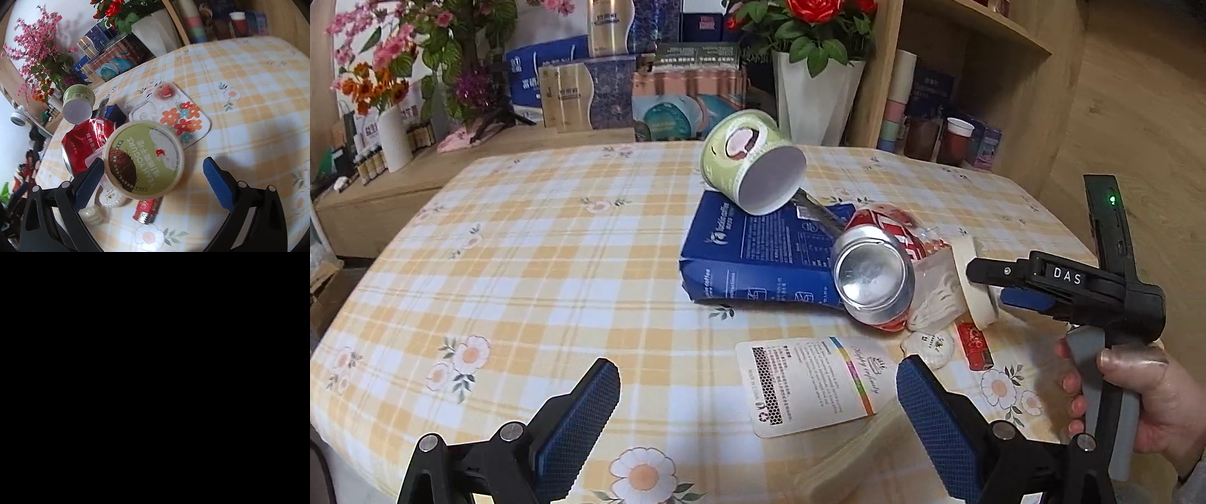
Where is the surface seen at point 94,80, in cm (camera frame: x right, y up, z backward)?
(-43.2, 31.8, -76.3)

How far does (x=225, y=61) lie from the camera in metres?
0.22

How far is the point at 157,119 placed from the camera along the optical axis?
0.651 feet

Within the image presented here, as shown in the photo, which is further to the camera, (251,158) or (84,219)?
(84,219)

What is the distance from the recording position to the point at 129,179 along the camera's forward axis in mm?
107

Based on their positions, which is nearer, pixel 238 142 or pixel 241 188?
pixel 241 188

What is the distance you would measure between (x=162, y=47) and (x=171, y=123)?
1.201ft

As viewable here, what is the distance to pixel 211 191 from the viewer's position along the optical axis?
10.6 cm

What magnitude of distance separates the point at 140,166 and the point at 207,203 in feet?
0.26

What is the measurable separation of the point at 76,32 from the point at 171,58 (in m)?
0.88

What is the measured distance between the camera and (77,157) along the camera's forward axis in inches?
5.58

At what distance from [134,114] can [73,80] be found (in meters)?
1.00

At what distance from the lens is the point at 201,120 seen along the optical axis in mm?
162

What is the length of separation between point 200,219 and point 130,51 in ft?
1.91

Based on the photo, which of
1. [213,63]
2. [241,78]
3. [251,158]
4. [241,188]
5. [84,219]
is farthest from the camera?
[213,63]

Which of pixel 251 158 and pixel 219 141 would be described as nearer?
pixel 251 158

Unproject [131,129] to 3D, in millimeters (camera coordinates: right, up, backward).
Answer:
(-23, -4, -123)

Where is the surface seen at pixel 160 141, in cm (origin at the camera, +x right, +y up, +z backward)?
(0.6, -1.6, -12.6)

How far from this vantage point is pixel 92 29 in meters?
0.47

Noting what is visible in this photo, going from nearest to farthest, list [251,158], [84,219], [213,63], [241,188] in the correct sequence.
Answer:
[241,188], [251,158], [84,219], [213,63]

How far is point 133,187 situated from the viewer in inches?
4.15

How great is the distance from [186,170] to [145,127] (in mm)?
69

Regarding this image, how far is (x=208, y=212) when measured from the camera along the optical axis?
9.4 centimetres
